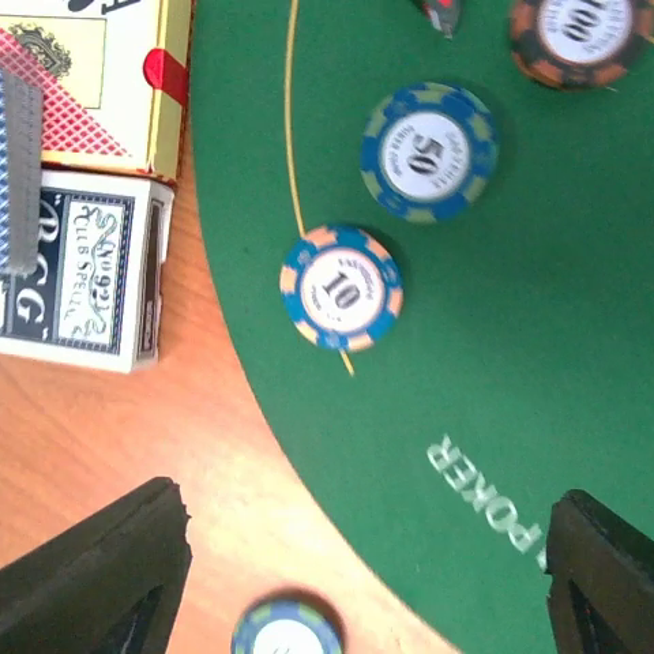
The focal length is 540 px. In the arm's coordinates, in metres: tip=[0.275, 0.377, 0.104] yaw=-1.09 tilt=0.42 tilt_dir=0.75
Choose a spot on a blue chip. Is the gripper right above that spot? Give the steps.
Blue chip: at (429, 142)
Where the gripper would land: (404, 412)
Gap right in the image: about 0.007 m
Gap up in the image: about 0.088 m
Image right, in the arm's axes = (cos(yaw), sin(yaw)) = (cos(-1.09), sin(-1.09)) = (0.462, -0.887)
Image up, in the arm's axes = (-sin(yaw), cos(yaw)) = (0.887, 0.462)
Move = gap right * image right + gap up * image up = 0.007 * (0.462, -0.887) + 0.088 * (0.887, 0.462) = (0.081, 0.034) m
Target = tip + move = (0.275, 0.377) + (0.081, 0.034) = (0.356, 0.411) m
Distance to move = sqrt(0.081^2 + 0.034^2) = 0.088 m
Lined up (within 0.02 m)? 0.088 >= 0.02, so no
